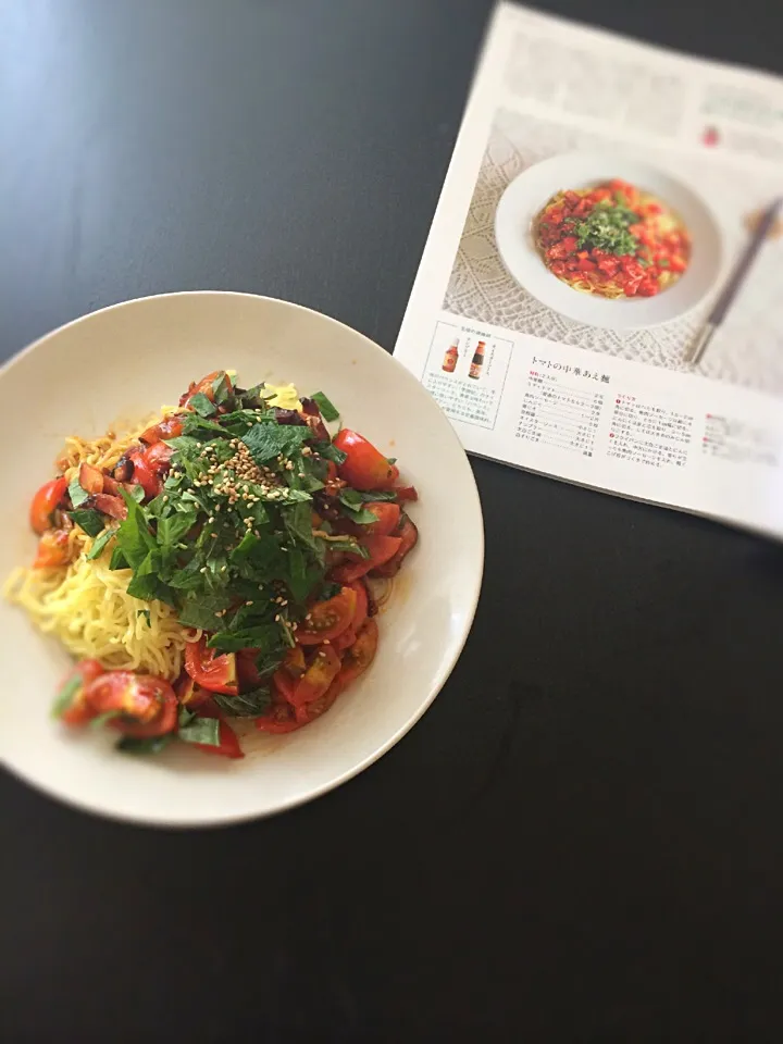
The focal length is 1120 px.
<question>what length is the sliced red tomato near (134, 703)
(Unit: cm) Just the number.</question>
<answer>4.5</answer>
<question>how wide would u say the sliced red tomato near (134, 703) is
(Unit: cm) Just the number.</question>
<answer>3.0</answer>
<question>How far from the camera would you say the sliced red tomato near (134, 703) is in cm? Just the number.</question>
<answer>52.7</answer>
